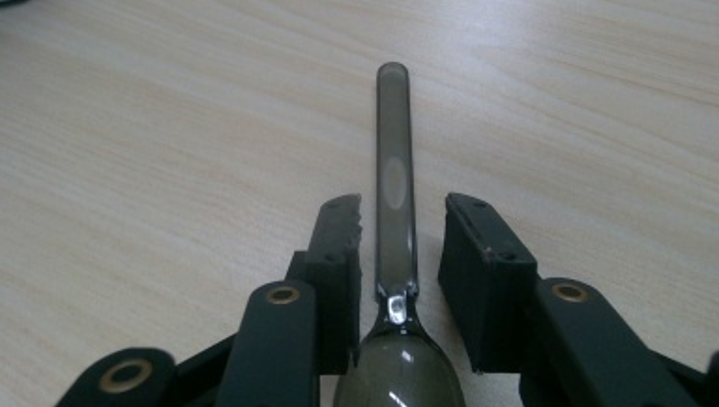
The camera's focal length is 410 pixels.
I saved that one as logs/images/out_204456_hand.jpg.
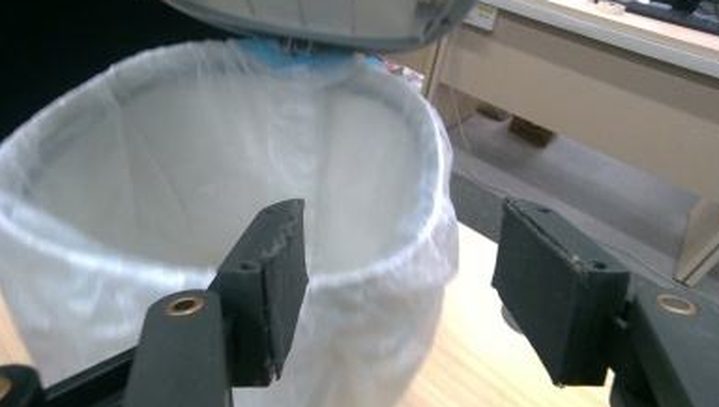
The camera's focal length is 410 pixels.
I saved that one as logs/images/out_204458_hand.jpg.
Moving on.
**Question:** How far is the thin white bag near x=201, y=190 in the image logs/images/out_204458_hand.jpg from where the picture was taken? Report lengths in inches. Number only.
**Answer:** 12.6

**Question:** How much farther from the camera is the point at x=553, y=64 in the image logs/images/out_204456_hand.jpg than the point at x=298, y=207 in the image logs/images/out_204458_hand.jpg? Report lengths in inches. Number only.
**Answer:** 2.3

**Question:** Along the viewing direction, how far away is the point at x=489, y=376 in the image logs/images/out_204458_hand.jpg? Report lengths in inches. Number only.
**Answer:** 15.0

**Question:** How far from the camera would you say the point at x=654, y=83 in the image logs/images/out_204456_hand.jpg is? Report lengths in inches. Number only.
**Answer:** 6.0

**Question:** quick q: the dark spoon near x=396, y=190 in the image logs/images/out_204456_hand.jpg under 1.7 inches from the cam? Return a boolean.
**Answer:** false

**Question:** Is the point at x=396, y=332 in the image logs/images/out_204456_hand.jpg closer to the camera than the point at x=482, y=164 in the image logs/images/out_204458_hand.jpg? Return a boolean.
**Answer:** true

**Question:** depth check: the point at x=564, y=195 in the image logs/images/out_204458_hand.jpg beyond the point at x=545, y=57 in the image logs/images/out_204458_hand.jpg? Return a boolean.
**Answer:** true

